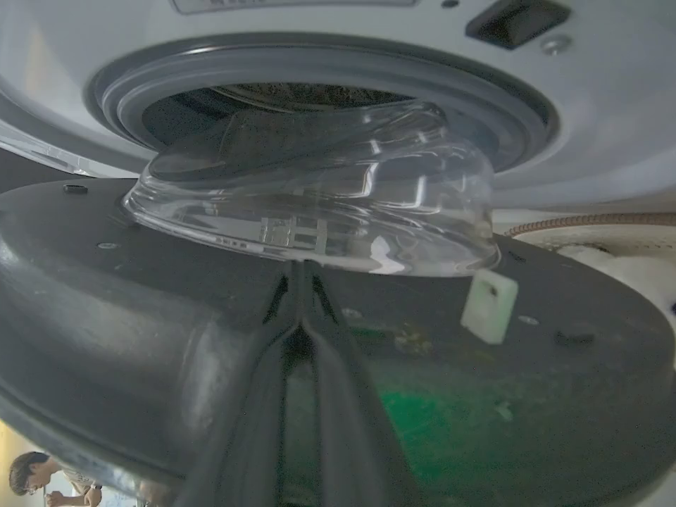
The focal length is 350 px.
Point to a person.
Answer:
[30, 474]

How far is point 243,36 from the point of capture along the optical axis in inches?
4.84

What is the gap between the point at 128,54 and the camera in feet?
0.450

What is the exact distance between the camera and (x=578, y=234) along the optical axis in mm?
442

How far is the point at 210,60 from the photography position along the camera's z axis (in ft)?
0.446

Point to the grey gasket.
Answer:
(266, 70)

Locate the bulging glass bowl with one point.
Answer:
(323,190)

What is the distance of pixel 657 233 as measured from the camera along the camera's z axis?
376 millimetres

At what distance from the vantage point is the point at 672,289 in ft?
1.270
